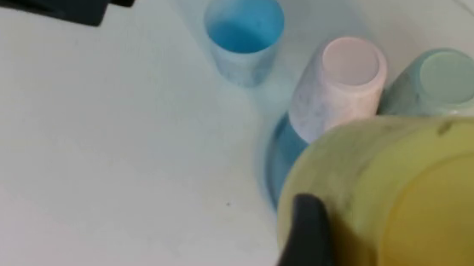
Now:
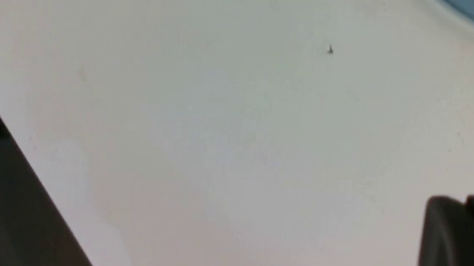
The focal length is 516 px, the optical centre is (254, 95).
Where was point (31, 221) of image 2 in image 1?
out of view
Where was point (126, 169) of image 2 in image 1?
out of view
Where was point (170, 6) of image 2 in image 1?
[94, 258]
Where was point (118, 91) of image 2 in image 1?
out of view
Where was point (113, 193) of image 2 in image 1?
out of view
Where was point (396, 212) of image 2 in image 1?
out of view
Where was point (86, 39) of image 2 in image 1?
out of view
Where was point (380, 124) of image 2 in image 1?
out of view
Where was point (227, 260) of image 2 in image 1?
out of view
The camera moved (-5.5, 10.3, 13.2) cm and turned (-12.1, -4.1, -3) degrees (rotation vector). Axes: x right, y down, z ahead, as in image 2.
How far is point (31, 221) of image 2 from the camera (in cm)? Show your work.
In image 1: out of view, so can't triangulate
Estimated depth ≈ 32.6 cm
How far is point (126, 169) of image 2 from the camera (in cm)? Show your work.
In image 1: out of view, so can't triangulate
Estimated depth ≈ 34.3 cm
